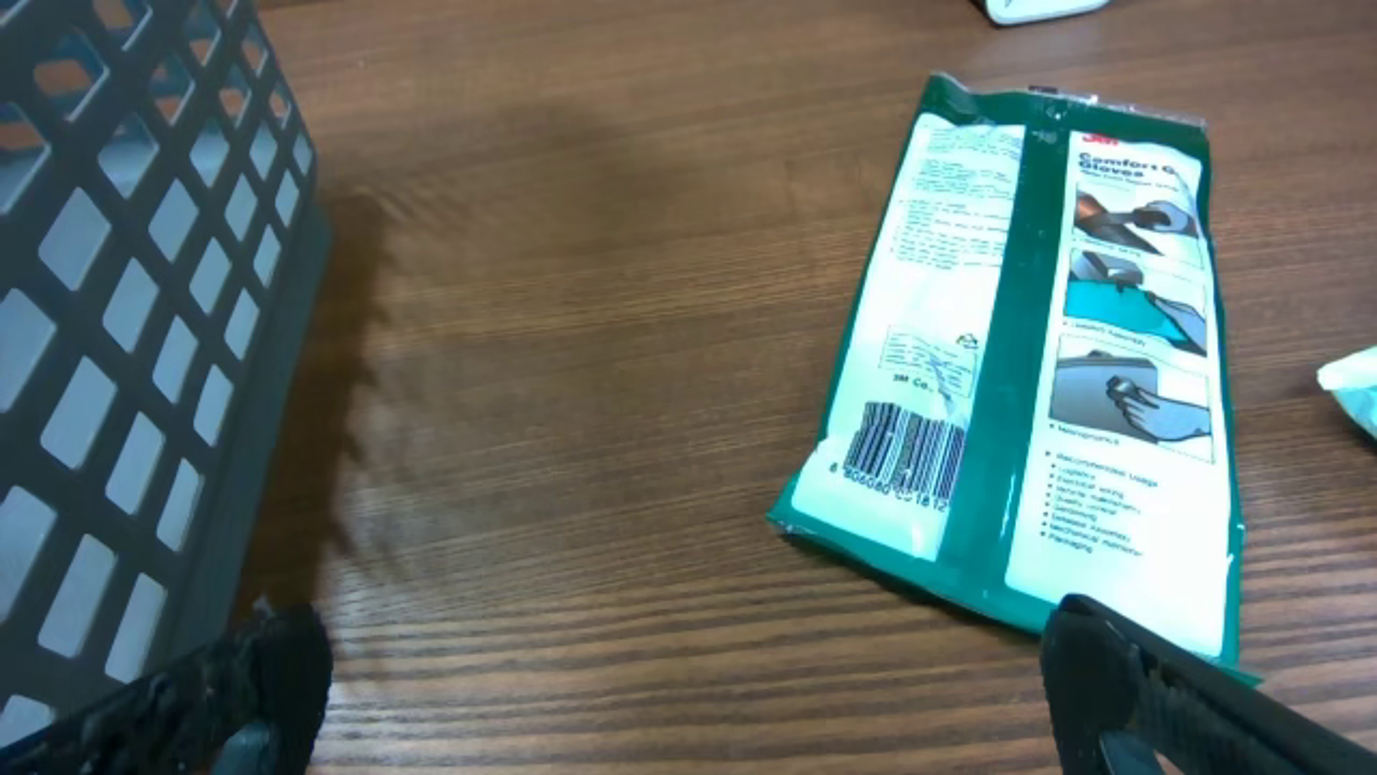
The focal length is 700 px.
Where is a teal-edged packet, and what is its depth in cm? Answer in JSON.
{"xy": [1016, 476], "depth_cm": 22.8}
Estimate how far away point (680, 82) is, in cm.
41.9
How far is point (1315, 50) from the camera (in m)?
0.384
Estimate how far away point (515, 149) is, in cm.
39.1
